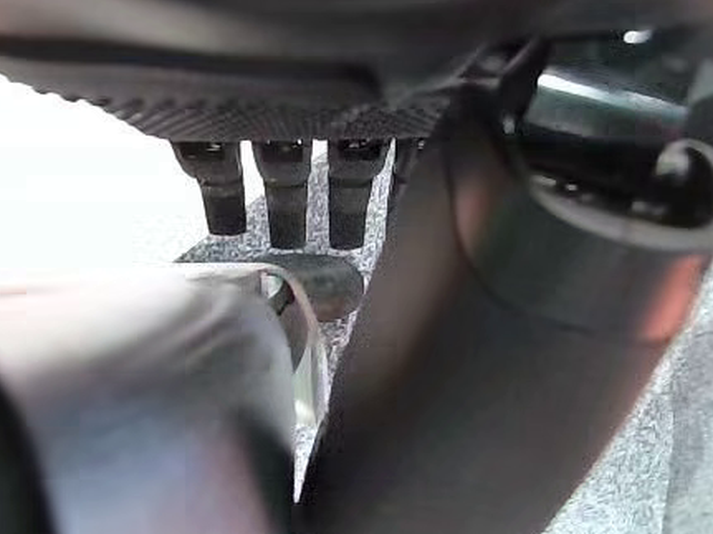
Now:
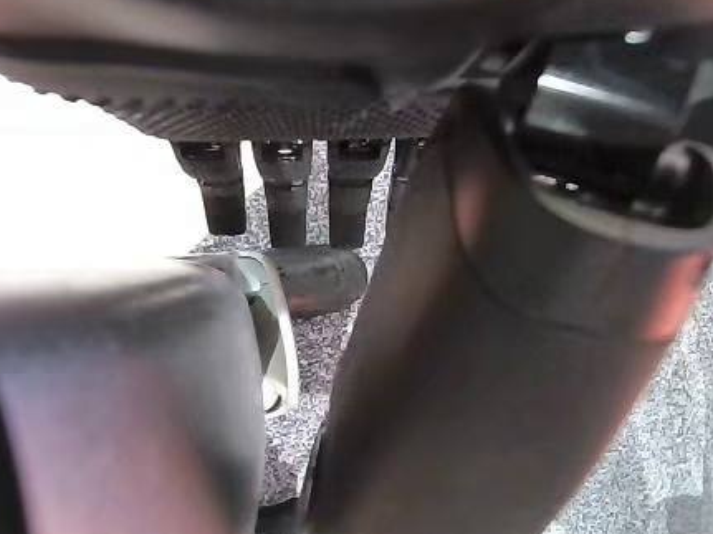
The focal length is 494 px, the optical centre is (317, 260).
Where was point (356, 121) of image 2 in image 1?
on the gripper
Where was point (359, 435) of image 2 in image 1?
on the gripper
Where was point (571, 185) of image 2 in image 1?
on the gripper
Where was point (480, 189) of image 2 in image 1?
on the gripper
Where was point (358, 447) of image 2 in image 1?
on the gripper
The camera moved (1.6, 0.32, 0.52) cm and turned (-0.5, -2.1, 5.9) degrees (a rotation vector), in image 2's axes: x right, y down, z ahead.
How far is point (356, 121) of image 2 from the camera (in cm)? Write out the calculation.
Same point in image 1: it moves with the camera, so can't triangulate
Depth ≈ 7.9 cm
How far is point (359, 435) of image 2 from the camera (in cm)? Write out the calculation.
Same point in image 1: it moves with the camera, so can't triangulate
Depth ≈ 8.3 cm
